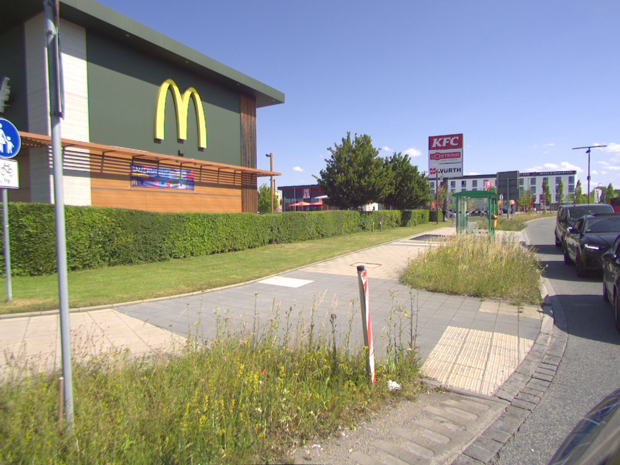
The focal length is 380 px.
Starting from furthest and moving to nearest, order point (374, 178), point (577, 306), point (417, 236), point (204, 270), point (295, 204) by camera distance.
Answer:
point (295, 204)
point (374, 178)
point (417, 236)
point (204, 270)
point (577, 306)

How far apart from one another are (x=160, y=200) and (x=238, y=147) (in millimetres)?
7026

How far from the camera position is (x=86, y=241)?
9663 millimetres

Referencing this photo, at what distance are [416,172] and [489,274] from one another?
26.8 meters

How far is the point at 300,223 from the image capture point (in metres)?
18.4

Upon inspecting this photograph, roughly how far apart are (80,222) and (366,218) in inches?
762

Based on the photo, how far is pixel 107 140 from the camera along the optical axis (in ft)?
52.6

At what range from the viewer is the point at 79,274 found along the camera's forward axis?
9.04 m

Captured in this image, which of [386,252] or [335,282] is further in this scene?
[386,252]

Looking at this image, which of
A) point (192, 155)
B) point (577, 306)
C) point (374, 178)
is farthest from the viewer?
point (374, 178)

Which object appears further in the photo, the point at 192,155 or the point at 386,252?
the point at 192,155

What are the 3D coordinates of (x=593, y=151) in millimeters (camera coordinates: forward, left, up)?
(37045, -26044, 7217)

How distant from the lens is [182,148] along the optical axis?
19.7 meters

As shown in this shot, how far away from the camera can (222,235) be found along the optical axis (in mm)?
13629

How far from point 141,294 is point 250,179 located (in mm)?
18361

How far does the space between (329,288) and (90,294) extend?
15.2 feet

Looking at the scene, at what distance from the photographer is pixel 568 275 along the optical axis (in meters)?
11.0

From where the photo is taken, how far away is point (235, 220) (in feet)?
46.6

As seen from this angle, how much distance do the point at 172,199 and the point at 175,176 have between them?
44.2 inches

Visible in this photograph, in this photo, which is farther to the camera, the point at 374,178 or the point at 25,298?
the point at 374,178

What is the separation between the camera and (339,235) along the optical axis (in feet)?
72.4

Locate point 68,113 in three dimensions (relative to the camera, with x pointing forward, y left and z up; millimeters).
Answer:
(2550, 1668, 791)

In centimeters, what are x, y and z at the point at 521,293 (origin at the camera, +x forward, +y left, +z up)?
(787, -416, -116)
